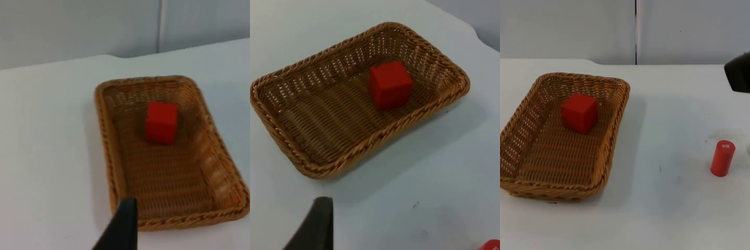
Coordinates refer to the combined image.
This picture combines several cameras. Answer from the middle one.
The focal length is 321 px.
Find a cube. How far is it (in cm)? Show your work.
Location: (391, 85)
Edge pixels: (385, 63), (395, 107)
Apparent size = √((395 − 385)² + (107 − 63)²) = 45 px
Real size ≈ 6.8 cm
Distance = focal length × real size ÷ apparent size = 321 × 6.8 ÷ 45 = 48.5 cm
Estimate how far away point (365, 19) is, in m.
0.669
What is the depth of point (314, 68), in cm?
50.4
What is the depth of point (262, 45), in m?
0.616
